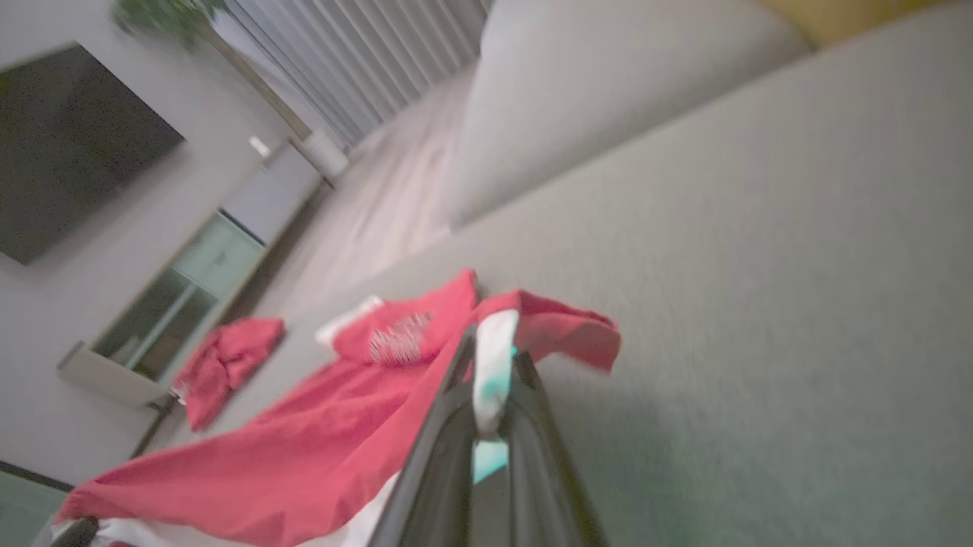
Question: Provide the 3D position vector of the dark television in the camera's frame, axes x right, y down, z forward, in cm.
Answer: (-216.5, -91.0, 188.1)

